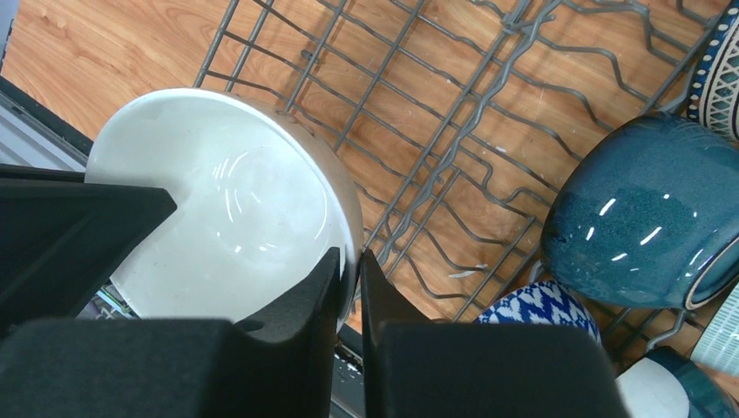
how far away is pixel (570, 278) from the camera in this shot
I need it in centimetres. -> 22.6 cm.
farther from camera: pixel (680, 169) than pixel (128, 193)? (yes/no) -> Yes.
Depth-wise, which is further back, pixel (216, 111) or pixel (730, 229)? -> Pixel (730, 229).
